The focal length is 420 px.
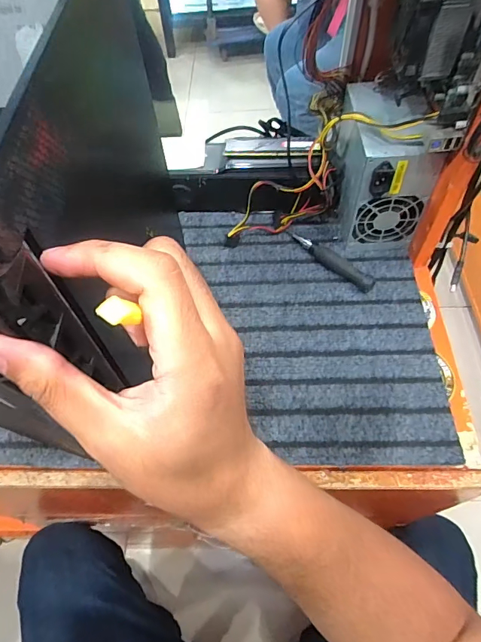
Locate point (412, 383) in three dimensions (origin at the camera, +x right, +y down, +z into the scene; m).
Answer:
(0.190, 0.069, 0.472)

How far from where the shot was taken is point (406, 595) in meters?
0.27

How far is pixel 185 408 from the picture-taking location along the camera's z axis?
0.16 meters

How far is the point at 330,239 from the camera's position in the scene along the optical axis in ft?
1.93

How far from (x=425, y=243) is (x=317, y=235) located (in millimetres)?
139

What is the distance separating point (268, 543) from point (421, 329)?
37.4 centimetres

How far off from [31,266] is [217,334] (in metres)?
0.08

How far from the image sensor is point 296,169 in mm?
549

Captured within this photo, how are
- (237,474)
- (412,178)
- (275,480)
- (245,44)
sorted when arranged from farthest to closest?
(245,44) > (412,178) > (275,480) > (237,474)

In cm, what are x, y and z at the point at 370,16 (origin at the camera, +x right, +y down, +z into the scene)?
(14.5, -33.8, 47.8)

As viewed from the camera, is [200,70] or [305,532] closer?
[305,532]

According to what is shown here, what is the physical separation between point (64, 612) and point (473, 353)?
1.33 m

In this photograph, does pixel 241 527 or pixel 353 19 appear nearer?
pixel 241 527

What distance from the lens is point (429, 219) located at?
19.97 inches

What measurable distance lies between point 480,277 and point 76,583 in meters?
1.32

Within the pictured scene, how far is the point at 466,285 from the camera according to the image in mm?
1423

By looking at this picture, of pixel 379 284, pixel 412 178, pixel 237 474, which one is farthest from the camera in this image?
pixel 379 284

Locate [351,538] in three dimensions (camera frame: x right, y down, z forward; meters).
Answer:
(0.068, 0.133, 0.260)

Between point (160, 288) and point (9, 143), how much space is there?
7.3cm

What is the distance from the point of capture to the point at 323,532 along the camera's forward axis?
241 millimetres

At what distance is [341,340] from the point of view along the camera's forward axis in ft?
1.66

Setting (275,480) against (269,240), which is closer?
(275,480)

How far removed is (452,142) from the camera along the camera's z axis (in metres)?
0.42
